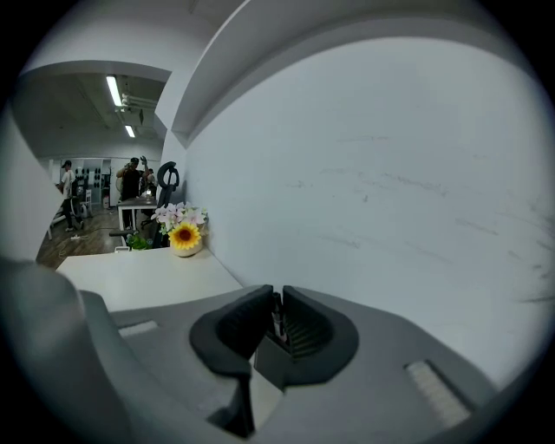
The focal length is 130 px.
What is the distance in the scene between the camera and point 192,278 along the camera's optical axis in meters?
0.305

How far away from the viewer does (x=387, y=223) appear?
0.415 ft

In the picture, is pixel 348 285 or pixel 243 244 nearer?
pixel 348 285

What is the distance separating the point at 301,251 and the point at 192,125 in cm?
114.6

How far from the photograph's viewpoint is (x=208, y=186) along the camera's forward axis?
1.570 feet

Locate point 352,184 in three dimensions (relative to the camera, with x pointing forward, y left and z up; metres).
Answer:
(0.152, -0.094, 0.048)

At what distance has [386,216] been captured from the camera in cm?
12.7

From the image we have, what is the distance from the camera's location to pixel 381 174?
12.7 cm

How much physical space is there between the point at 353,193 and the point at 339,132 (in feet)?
0.302

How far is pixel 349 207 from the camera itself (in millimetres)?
156

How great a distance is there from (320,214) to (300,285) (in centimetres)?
12.5

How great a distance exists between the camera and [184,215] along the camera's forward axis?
38.3 cm

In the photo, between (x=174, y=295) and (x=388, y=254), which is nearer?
(x=388, y=254)

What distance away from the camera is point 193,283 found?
29.0cm

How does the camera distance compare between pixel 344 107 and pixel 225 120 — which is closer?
pixel 344 107

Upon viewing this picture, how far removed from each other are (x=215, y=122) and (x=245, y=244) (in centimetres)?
54.4

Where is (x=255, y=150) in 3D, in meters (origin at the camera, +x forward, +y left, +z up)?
(0.277, 0.054, 0.163)

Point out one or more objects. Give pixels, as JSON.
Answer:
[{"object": "pen", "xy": [276, 322]}]
